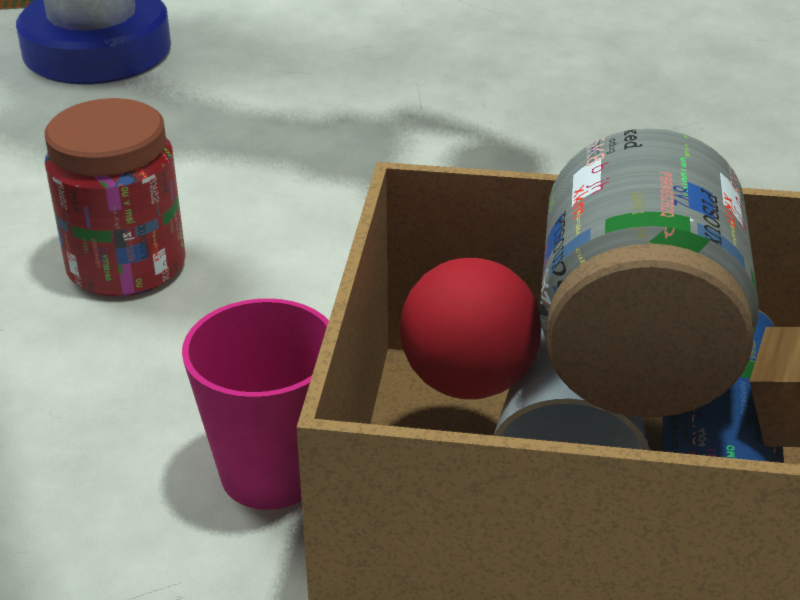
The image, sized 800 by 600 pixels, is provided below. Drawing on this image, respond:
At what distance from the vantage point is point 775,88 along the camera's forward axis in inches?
38.03

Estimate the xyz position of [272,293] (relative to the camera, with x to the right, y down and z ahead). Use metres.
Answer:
(-0.076, -0.004, 0.759)

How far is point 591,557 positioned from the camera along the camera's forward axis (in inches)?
20.02

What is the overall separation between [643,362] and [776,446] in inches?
3.13

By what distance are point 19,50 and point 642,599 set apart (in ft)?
2.359

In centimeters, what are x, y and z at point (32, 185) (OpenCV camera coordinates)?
(-24.7, -7.7, 85.6)

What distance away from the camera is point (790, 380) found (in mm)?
529

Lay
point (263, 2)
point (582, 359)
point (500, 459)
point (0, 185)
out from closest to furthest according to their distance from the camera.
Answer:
point (500, 459)
point (582, 359)
point (0, 185)
point (263, 2)

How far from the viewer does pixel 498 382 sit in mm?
581

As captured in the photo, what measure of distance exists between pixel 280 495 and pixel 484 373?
0.119 metres

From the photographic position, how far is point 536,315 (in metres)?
0.588

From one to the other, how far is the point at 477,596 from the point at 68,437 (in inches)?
9.67

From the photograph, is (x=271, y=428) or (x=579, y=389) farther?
(x=271, y=428)

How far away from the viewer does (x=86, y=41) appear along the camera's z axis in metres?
0.953

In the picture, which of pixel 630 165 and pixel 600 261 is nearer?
pixel 600 261

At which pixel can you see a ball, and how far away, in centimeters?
(470, 328), 56.8 centimeters

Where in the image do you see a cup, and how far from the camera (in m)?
(254, 420), 0.571 m

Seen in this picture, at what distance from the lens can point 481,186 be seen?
25.20 inches

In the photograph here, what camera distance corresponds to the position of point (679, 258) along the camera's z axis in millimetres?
496
